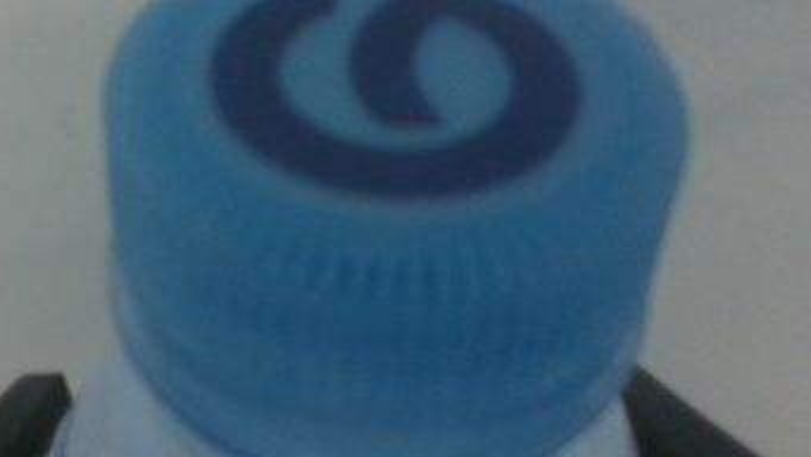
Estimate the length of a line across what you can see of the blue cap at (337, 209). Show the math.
Real span ≈ 16.7 cm
Opposite edges: (112, 209), (667, 209)
Span in pixels = 667 − 112 = 555 px
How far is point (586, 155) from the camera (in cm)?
36.6
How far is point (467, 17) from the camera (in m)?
0.42
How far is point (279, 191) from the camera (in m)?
0.37
